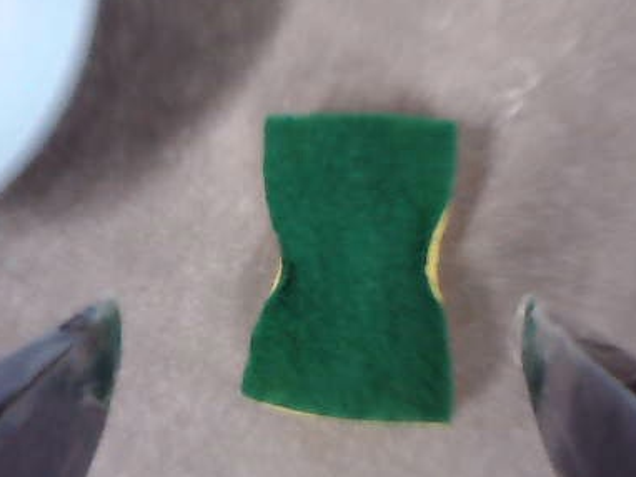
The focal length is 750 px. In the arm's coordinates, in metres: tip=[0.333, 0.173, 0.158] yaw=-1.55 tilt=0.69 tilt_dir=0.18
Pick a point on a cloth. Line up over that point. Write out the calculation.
Cloth: at (357, 267)
Spot straight below the gripper: (363, 361)
Error right in the image ≈ -0.002 m
Error up in the image ≈ 0.029 m
Image right, in the arm's axes = (cos(yaw), sin(yaw)) = (cos(-1.55), sin(-1.55)) = (0.021, -1.000)
Image up, in the arm's axes = (-sin(yaw), cos(yaw)) = (1.000, 0.021)
Move = error right × image right + error up × image up = -0.002 × (0.021, -1.000) + 0.029 × (1.000, 0.021) = (0.029, 0.003) m
Goal = tip + move = (0.333, 0.173) + (0.029, 0.003) = (0.362, 0.176) m
Distance to move = √(0.029² + 0.003²) = 0.029 m
Lined up already (within 0.02 m)? 0.029 ≥ 0.02, so no
